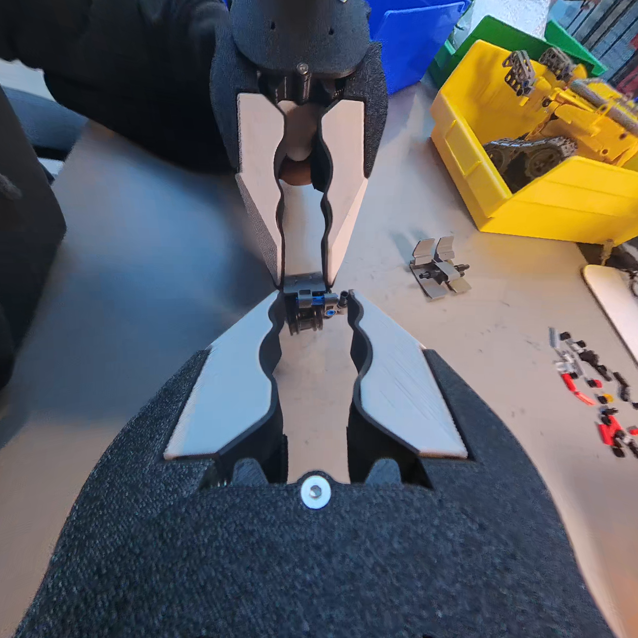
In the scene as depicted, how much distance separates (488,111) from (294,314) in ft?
1.464

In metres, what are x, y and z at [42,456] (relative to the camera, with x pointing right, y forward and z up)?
(-0.135, 0.131, -0.067)

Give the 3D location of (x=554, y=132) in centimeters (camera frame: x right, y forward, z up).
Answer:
(27.5, 31.3, 21.8)

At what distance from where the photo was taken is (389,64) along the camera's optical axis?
0.340 metres

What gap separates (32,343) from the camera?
0.150 m

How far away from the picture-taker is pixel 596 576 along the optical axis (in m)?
0.177

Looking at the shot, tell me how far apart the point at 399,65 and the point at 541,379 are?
43.1cm

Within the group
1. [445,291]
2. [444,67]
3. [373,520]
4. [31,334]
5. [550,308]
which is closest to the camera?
[373,520]

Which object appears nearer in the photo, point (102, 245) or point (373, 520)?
point (373, 520)

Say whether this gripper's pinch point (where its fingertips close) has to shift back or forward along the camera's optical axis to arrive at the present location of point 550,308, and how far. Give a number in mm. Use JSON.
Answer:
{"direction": "forward", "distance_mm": 141}

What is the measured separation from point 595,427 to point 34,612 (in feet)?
1.145

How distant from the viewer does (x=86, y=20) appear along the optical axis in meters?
0.199

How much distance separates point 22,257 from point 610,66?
5.925m

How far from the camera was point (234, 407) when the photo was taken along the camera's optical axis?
72 mm

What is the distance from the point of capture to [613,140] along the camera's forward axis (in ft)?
0.908

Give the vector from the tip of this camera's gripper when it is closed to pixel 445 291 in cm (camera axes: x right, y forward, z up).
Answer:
(12.0, 10.1, 1.1)

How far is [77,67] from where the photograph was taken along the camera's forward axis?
215 mm

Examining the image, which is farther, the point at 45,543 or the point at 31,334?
the point at 31,334

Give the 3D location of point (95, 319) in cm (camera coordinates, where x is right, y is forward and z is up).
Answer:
(-13.8, 16.4, 0.0)

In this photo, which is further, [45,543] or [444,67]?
[444,67]

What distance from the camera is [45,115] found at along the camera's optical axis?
0.945ft

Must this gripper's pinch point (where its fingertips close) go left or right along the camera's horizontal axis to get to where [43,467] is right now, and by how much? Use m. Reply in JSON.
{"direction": "left", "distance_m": 0.133}

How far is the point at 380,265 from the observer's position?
0.827ft

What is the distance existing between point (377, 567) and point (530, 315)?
1.051 ft

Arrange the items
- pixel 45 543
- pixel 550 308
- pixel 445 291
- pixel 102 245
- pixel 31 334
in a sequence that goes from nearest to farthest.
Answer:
pixel 45 543 → pixel 31 334 → pixel 102 245 → pixel 445 291 → pixel 550 308

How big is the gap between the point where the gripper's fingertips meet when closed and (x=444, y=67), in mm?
565

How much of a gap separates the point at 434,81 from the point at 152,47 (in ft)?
1.656
